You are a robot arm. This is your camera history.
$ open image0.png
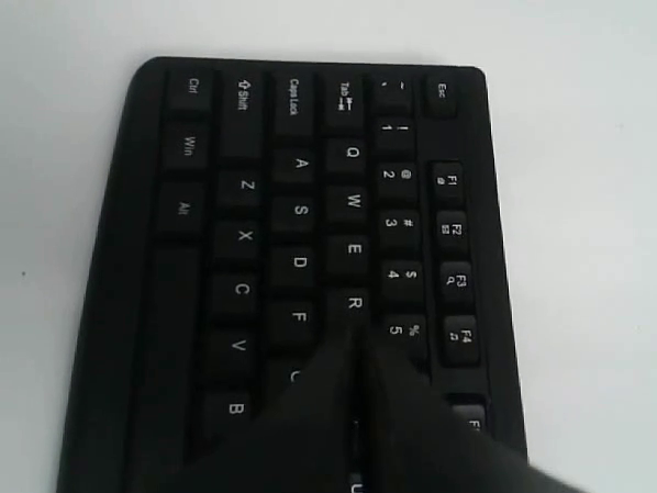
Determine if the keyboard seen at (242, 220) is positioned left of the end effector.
Yep.
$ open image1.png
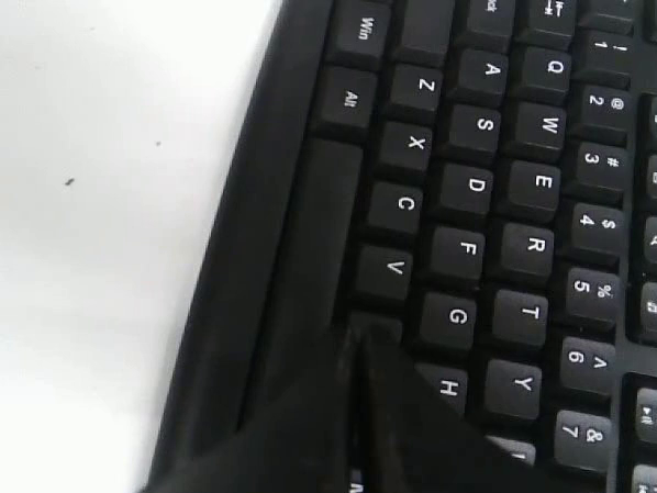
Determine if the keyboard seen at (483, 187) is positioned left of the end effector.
Nope.
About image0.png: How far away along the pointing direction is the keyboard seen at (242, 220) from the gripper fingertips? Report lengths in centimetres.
7.7 centimetres.
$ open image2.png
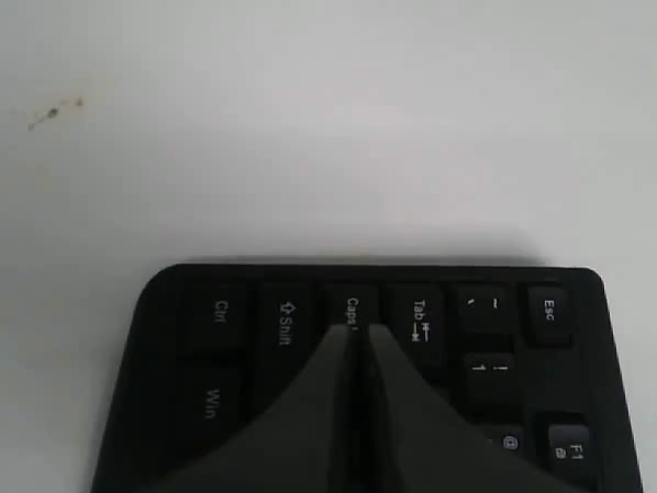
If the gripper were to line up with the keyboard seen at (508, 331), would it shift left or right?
Right.
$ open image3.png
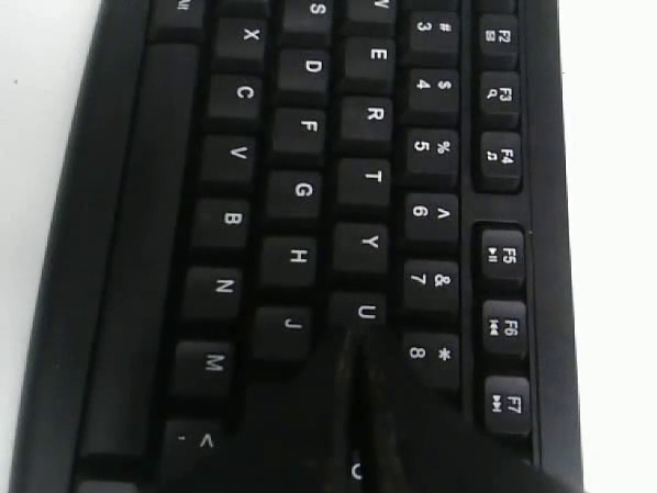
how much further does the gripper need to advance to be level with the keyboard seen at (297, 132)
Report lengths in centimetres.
5.1 centimetres.
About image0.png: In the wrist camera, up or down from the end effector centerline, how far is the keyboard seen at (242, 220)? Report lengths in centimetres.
Up by 1.5 centimetres.
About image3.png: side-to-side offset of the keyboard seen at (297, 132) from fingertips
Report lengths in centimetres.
Left by 1.6 centimetres.
